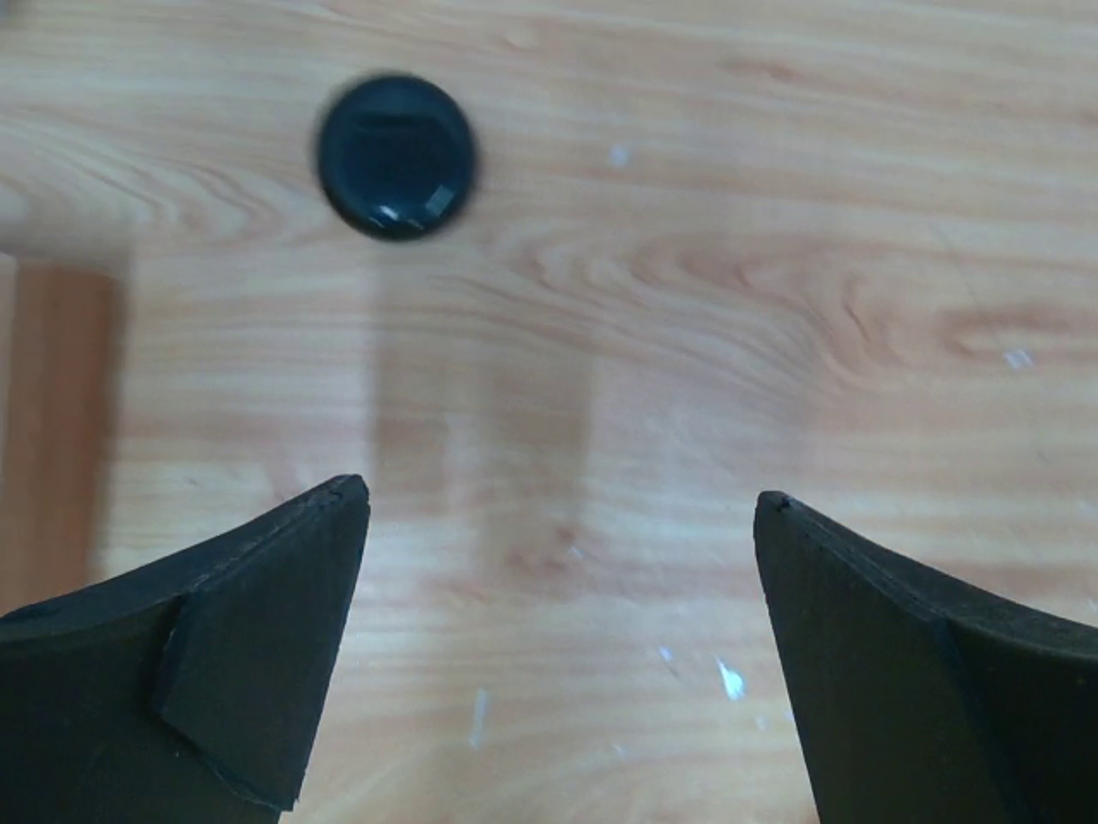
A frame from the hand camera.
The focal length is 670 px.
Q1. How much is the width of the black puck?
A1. 47 millimetres

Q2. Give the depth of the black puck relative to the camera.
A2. 196 millimetres

